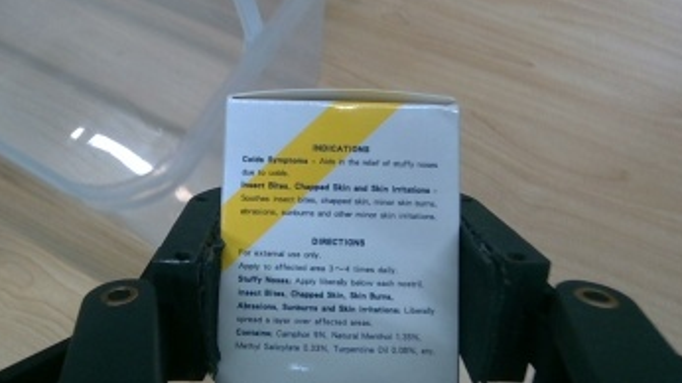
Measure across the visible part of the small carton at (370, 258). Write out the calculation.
True size ~ 4.5 cm
Edges: (222, 257), (455, 259)
Apparent size = sqrt((455 - 222)**2 + (259 - 257)**2) = 233 px
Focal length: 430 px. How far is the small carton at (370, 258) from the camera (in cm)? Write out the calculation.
Depth = focal length * true size / apparent size = 430 * 4.5 / 233 = 8.3 cm
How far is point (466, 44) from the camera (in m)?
0.304
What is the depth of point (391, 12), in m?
0.319
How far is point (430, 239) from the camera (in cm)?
8.3
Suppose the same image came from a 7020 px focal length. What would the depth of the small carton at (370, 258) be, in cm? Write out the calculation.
Depth = focal length * true size / apparent size = 7020 * 4.5 / 233 = 135.6 cm
